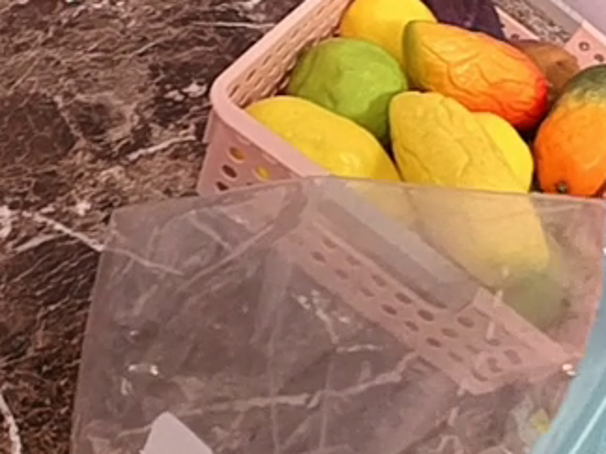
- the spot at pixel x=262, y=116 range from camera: 29.2 cm
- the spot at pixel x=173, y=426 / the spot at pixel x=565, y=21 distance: 39.0 cm
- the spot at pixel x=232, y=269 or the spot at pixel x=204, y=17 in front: the spot at pixel x=232, y=269
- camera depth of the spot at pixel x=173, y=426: 27.6 cm
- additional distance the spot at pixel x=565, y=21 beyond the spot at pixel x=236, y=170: 13.5 cm
